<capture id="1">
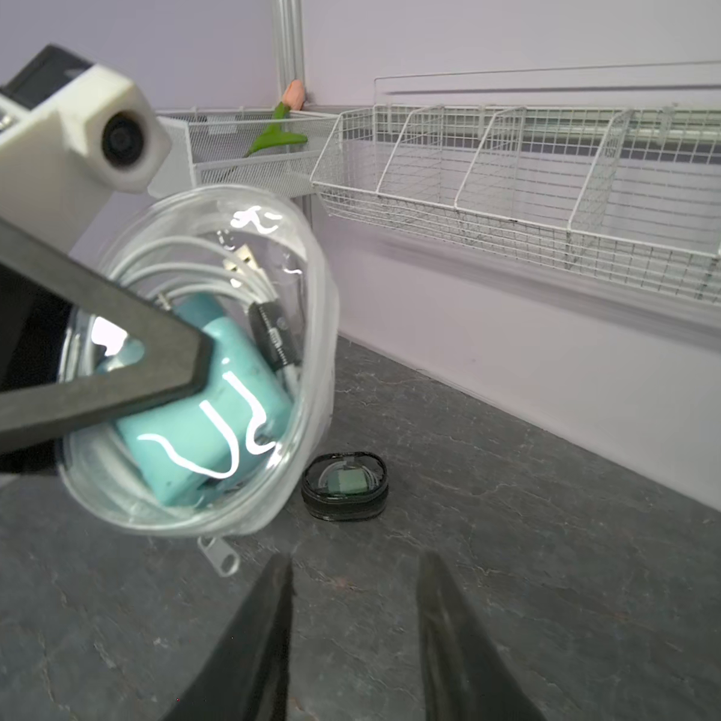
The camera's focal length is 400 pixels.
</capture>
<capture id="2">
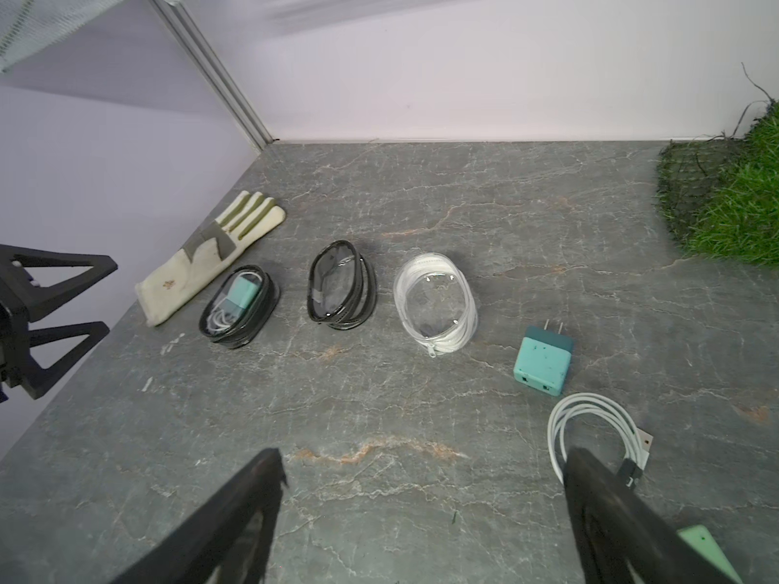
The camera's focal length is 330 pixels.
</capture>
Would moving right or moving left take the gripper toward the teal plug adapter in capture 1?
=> left
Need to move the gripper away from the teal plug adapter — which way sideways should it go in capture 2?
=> left
